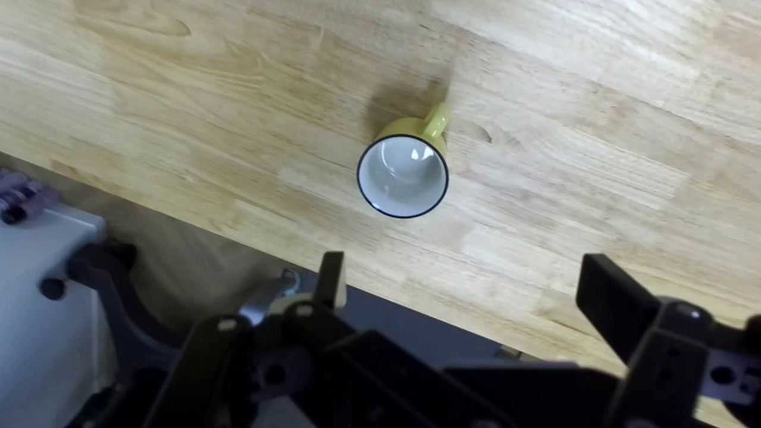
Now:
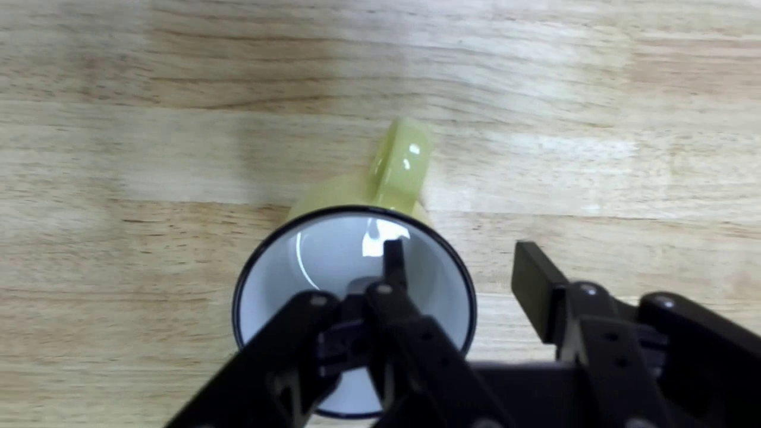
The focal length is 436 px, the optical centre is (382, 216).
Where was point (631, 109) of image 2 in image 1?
[706, 53]
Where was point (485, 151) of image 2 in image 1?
[619, 50]
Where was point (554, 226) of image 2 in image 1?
[635, 106]
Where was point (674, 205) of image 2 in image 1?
[704, 116]
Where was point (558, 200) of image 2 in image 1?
[644, 91]
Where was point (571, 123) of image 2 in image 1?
[671, 50]
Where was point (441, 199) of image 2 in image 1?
[583, 69]
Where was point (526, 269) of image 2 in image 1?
on the gripper
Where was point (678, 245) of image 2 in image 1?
[695, 140]
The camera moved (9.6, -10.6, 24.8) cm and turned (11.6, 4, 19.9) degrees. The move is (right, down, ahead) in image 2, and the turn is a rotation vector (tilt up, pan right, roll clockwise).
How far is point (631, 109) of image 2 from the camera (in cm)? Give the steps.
Match in image 1: (706, 53)
Lens distortion: small
With the camera's turn undone = (706, 53) rotated by (-11.6, -4, -19.9) degrees = (590, 68)
Disparity in x = 590 - 631 = -41 px
Pixels from centre = 590 - 382 = 208 px
Depth = (focal length * move right - pixels from centre * move ahead) / disparity = (436 * 9.6 - 208 * 24.8) / (-41) = (4185.6 - 5158.4) / (-41) = -972.8 / (-41) = 23.7 cm
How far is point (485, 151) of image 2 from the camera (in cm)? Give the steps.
Match in image 1: (619, 50)
Lens distortion: small
With the camera's turn undone = (619, 50) rotated by (-11.6, -4, -19.9) degrees = (518, 89)
Disparity in y = 89 - 151 = -62 px
Pixels from centre = 89 - 216 = -127 px
Depth = (focal length * move down - pixels from centre * move ahead) / disparity = (436 * (-10.6) - (-127) * 24.8) / (-62) = (-4621.6 - (-3149.6)) / (-62) = -1472 / (-62) = 23.7 cm
